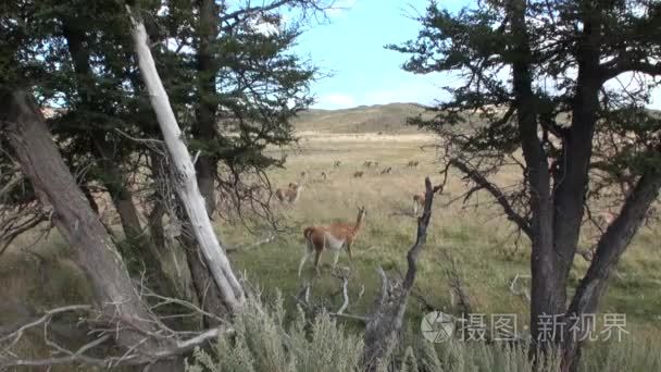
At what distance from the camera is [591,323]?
7.64 meters

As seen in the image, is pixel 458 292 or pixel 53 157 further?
pixel 458 292

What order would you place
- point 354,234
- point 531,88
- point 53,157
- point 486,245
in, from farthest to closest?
point 486,245
point 354,234
point 531,88
point 53,157

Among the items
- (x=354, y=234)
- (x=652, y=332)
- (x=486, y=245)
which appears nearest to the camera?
(x=652, y=332)

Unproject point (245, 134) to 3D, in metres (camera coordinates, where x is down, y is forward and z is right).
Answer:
(-0.81, 9.55, -1.34)

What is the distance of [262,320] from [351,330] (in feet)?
10.9

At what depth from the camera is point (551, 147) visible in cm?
868

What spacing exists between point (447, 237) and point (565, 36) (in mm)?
11127

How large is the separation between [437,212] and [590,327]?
13.6 m

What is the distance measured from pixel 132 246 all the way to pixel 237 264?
5.13 meters

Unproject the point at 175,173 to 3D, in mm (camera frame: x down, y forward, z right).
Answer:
(-128, 6258, -1588)

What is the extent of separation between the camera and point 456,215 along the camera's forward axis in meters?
20.6

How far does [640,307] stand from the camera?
1180 centimetres

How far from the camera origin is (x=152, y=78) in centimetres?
639

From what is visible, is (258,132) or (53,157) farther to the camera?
(258,132)

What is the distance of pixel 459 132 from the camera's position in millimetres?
9141

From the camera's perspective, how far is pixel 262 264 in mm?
14453

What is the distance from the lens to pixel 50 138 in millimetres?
6469

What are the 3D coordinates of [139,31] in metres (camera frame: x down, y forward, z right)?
(-1.64, 6.46, -2.02)

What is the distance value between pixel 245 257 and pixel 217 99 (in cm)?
726

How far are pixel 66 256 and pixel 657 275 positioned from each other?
13.3 metres

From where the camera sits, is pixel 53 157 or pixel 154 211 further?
pixel 154 211

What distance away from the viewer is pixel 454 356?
438cm
